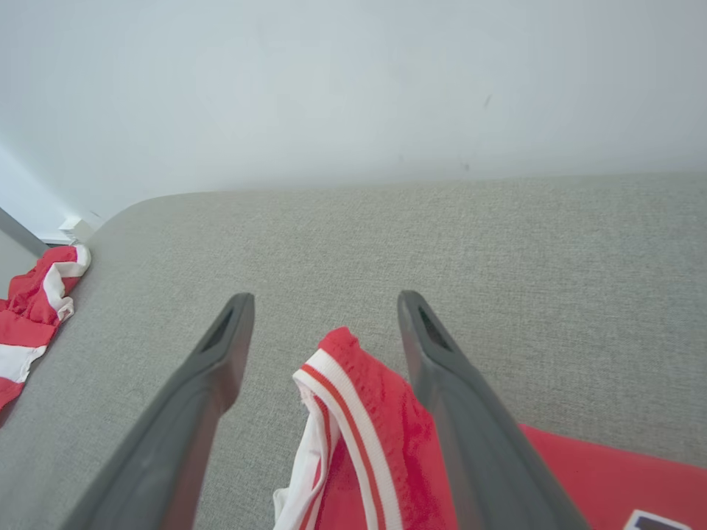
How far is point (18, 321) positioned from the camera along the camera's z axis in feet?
1.24

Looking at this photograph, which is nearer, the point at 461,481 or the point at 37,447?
the point at 461,481

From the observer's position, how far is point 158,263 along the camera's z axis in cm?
39.3

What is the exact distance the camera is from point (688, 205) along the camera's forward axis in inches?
9.93

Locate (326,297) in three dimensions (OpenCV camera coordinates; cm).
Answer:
(-2.1, 2.5, 28.1)

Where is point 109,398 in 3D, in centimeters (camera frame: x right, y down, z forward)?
(-20.1, 10.9, 27.8)

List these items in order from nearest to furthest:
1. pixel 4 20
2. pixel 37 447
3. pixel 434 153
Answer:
pixel 37 447
pixel 434 153
pixel 4 20

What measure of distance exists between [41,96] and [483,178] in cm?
83.9

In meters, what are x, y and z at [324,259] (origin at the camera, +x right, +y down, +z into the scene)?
(-0.026, -0.005, 0.314)

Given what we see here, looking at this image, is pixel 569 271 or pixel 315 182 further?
pixel 315 182

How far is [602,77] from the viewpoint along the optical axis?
0.39 meters

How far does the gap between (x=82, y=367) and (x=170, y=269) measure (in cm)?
12.4

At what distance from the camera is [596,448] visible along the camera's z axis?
0.500 feet

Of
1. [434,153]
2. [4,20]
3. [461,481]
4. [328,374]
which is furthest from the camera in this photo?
[4,20]

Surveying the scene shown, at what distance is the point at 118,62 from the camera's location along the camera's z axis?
57.4 centimetres

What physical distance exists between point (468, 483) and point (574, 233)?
0.812ft

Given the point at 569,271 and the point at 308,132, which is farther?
the point at 308,132

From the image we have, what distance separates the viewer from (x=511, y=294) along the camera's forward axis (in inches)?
9.33

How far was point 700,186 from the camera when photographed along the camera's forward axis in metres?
0.26

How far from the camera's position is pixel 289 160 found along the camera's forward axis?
0.61 meters

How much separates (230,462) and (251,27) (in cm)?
50.1

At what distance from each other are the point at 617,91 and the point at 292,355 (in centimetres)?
42.9

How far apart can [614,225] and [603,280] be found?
0.05m
